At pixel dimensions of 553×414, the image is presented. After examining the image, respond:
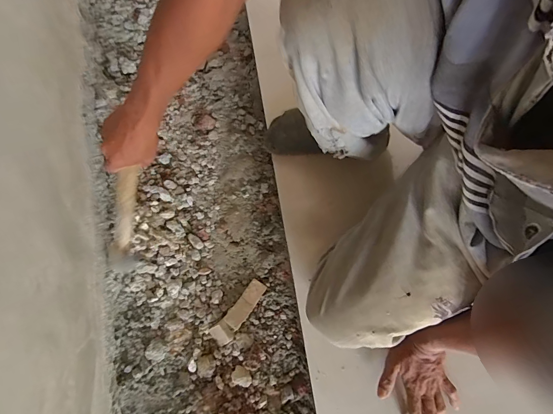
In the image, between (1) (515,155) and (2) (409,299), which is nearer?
(1) (515,155)

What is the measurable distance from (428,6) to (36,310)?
51.0 centimetres

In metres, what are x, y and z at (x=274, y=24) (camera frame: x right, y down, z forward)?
(-0.005, -0.376, 0.647)

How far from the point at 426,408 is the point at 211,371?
37.2cm

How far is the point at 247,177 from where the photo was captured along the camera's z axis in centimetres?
66.6

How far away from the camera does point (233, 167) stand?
675mm

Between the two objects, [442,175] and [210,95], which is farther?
[210,95]

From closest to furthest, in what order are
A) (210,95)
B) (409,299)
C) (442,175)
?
(442,175), (409,299), (210,95)

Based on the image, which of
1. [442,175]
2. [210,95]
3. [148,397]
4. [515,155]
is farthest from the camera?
[210,95]

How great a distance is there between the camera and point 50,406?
1.271 ft

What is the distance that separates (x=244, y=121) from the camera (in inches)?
27.49

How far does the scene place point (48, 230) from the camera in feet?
1.42

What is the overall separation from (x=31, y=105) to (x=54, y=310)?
28.9cm

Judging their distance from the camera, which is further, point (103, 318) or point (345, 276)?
point (103, 318)

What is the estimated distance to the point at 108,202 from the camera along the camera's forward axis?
604mm

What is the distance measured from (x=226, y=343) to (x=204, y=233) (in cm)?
21.5

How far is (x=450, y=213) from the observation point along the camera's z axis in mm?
390

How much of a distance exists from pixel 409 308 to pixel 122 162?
47.2cm

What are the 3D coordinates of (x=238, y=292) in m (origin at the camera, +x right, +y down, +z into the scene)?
(-0.077, 0.169, 0.629)

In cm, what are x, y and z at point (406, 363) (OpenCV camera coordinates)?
(21.6, 26.0, 54.2)

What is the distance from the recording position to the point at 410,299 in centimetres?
44.2

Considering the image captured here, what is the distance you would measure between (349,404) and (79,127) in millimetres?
692

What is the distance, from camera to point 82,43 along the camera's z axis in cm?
61.1
